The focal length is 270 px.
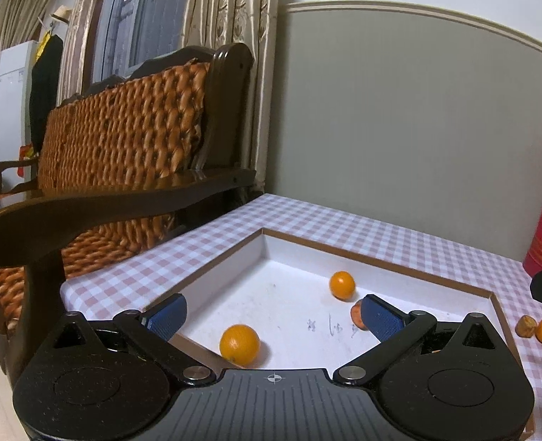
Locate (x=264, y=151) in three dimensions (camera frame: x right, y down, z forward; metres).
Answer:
(-0.016, -0.181, 0.678)

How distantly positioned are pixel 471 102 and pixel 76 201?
2.444 ft

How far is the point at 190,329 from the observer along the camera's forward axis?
0.231 meters

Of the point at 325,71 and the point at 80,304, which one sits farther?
the point at 325,71

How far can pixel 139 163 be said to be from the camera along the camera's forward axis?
63.5 cm

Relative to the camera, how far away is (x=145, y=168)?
620mm

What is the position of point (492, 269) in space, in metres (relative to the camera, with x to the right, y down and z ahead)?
(0.430, 0.090, 0.373)

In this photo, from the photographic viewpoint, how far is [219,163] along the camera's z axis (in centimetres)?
61.4

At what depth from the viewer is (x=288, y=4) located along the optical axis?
0.555 meters

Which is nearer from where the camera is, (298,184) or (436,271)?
(436,271)

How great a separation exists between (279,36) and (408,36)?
1.122ft

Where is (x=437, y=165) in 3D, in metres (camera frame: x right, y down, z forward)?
(0.371, -0.127, 0.503)

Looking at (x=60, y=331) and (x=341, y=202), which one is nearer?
(x=60, y=331)

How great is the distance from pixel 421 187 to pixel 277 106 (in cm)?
41.9

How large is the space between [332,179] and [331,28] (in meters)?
0.402

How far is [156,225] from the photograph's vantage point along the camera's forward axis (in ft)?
1.959

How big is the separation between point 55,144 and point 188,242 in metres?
1.301

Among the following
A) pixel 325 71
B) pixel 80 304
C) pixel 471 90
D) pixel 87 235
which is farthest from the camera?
pixel 87 235

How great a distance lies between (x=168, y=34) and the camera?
0.937 metres

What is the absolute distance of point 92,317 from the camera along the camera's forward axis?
0.712 ft

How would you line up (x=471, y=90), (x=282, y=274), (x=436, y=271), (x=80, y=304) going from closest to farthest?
(x=80, y=304)
(x=282, y=274)
(x=436, y=271)
(x=471, y=90)

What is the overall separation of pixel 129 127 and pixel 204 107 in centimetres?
29.0

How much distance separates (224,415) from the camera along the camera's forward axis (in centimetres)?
4.5
